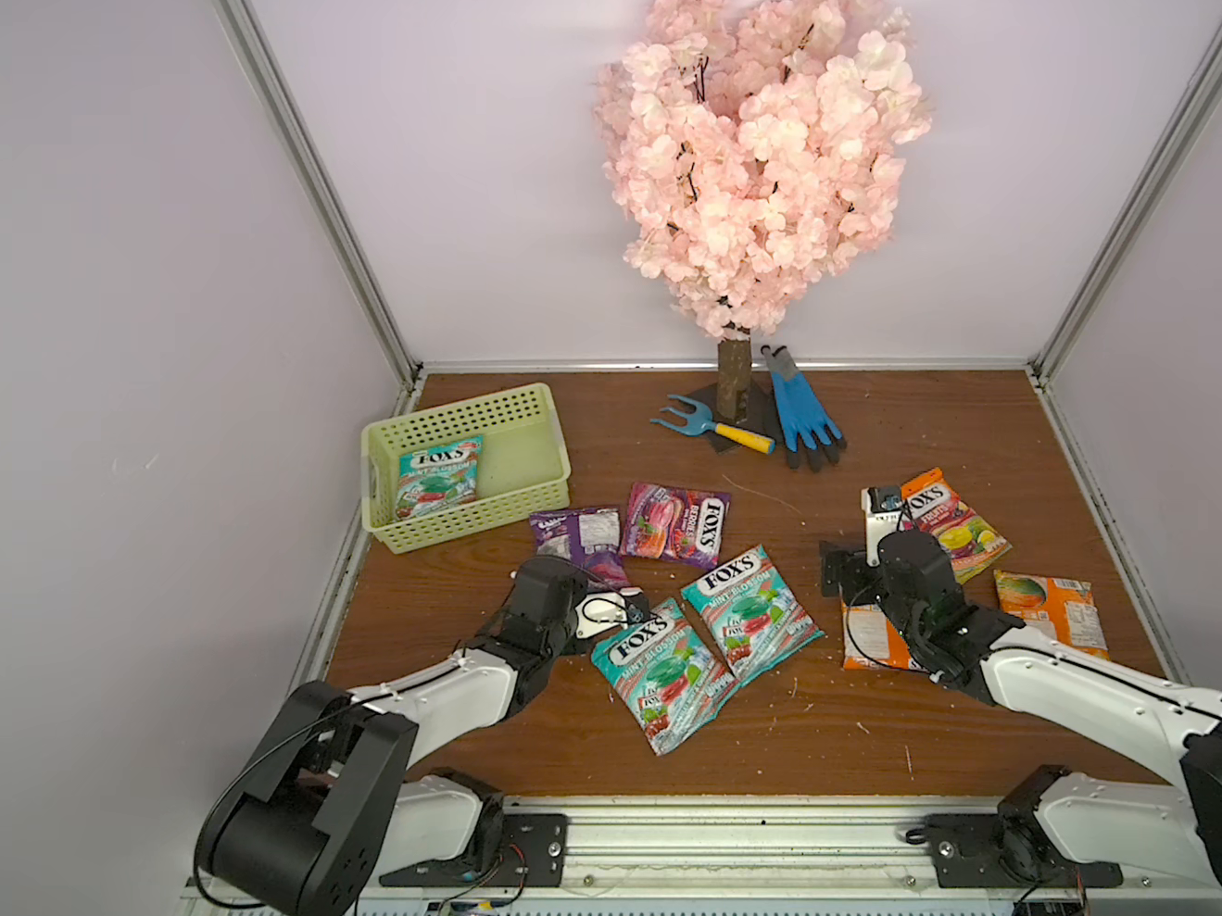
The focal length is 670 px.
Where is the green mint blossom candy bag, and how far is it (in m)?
(752, 618), 0.906 m
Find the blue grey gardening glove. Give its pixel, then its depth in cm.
(804, 428), 111.3 cm
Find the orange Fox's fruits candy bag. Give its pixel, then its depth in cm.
(972, 548), 97.6 cm
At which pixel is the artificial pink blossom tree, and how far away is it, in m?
(760, 126), 0.662 m
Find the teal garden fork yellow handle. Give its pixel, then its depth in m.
(695, 426), 1.141 m
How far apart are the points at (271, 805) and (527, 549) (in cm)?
56.0
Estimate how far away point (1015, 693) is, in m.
0.585
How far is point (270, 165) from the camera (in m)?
0.911
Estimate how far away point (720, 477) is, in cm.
108.5
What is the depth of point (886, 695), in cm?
86.5
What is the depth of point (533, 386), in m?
1.104
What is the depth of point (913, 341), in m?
1.238
